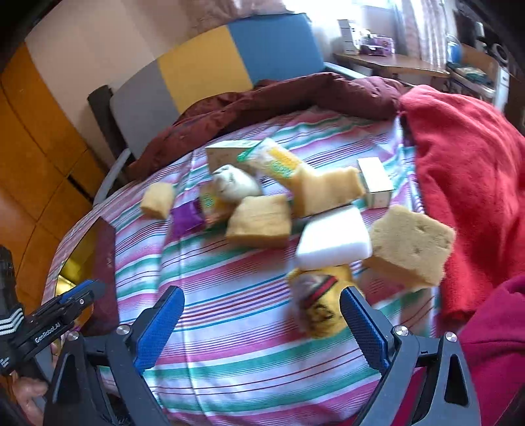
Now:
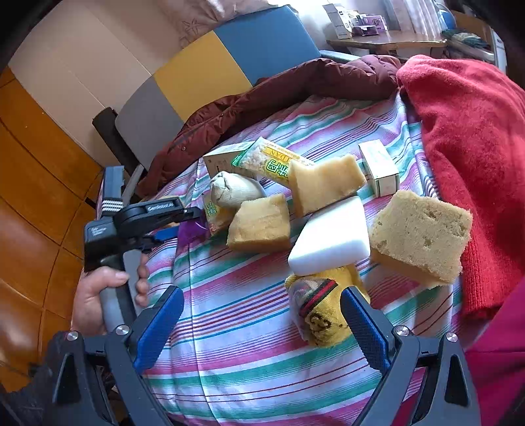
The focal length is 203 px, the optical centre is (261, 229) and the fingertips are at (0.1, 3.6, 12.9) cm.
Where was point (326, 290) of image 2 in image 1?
[329, 284]
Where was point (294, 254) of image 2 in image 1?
[302, 250]
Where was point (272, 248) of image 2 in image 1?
[270, 244]
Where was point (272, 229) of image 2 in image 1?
[273, 226]
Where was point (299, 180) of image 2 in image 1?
[305, 183]
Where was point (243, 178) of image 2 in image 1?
[246, 174]
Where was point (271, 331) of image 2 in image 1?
[267, 323]
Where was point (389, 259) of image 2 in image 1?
[383, 262]
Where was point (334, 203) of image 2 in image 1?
[333, 209]
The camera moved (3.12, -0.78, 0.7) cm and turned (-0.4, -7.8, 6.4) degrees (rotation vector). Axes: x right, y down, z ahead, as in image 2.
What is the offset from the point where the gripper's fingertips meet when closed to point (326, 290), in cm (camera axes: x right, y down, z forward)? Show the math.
In image 1: (329, 284)
Lens distortion: small
Corrected for the turn = (329, 284) rotated by (0.4, 7.8, -6.4) degrees = (367, 276)
Disparity in x = 367 - 326 = 41 px
Pixels from centre = 367 - 261 = 106 px
Depth = (focal length * move right - pixels from centre * move ahead) / disparity = (203 * 3.12 - 106 * 0.7) / 41 = (633.36 - 74.2) / 41 = 559.16 / 41 = 13.6 cm
Right of the camera: about 4.7 cm
Down from the camera: about 4.4 cm
Offset = (right, down, depth) - fingertips = (4.7, 4.4, 13.6) - (0.1, 3.6, 12.9) = (4.6, 0.8, 0.7) cm
Between the fingers? maybe
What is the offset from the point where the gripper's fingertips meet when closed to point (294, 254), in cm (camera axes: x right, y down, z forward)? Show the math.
In image 1: (302, 250)
Lens distortion: small
Corrected for the turn = (302, 250) rotated by (0.4, 7.8, -6.4) degrees = (334, 243)
Disparity in x = 334 - 294 = 40 px
Pixels from centre = 334 - 261 = 73 px
Depth = (focal length * move right - pixels from centre * move ahead) / disparity = (203 * 3.12 - 73 * 0.7) / 40 = (633.36 - 51.1) / 40 = 582.26 / 40 = 14.6 cm
Right of the camera = (x - centre x) * depth / focal length = (294 - 261) * 14.6 / 203 = 2.4 cm
Down from the camera = (y - centre y) * depth / focal length = (254 - 229) * 14.6 / 203 = 1.8 cm
Offset = (right, down, depth) - fingertips = (2.4, 1.8, 14.6) - (0.1, 3.6, 12.9) = (2.3, -1.8, 1.7) cm
Between the fingers? no
